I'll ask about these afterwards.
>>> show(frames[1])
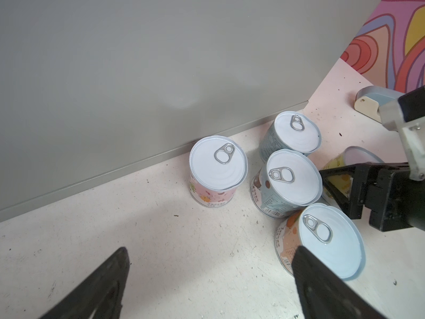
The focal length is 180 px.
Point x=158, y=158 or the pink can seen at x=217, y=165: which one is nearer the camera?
The closer one is the pink can seen at x=217, y=165.
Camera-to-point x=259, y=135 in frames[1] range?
It's about 33.9 cm away.
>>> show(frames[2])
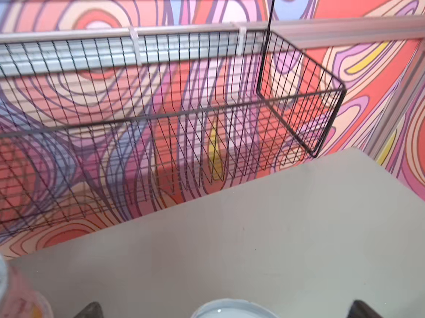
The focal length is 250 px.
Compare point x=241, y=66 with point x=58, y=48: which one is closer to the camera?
Point x=58, y=48.
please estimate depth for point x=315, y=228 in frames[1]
Depth: 20.3 cm.
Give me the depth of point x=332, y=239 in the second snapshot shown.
About 22.2 cm.
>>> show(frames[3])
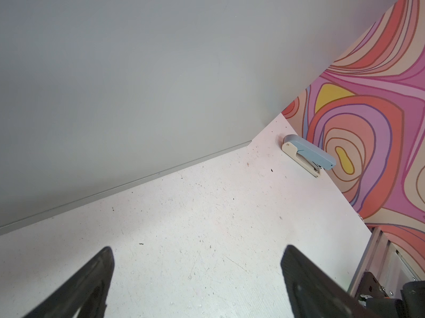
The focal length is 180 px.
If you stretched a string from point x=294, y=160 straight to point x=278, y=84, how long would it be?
I'd say 35.5 cm.
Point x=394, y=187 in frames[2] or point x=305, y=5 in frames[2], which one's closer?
It looks like point x=394, y=187 in frames[2] is nearer.
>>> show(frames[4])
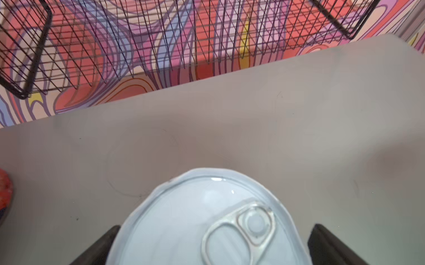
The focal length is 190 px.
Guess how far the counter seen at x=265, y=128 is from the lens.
17.5 cm or so.
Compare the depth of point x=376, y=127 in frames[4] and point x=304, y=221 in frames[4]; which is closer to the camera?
Looks like point x=304, y=221 in frames[4].
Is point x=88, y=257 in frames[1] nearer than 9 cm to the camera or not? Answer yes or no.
No
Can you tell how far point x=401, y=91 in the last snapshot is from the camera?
Approximately 19.8 cm.
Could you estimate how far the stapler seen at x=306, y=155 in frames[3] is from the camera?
54.9 cm or so.
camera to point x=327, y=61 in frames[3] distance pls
Approximately 29.8 cm.
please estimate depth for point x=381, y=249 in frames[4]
Roughly 12.3 cm from the viewpoint.
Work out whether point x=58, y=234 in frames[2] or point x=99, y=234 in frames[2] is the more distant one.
Point x=58, y=234 in frames[2] sits farther back.
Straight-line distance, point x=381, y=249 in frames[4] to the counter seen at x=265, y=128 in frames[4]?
Approximately 11.1 cm.
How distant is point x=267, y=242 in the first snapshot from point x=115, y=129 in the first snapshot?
About 23.2 cm, straight-line.
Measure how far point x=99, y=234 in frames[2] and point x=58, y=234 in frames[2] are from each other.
It comes to 29.8 cm.
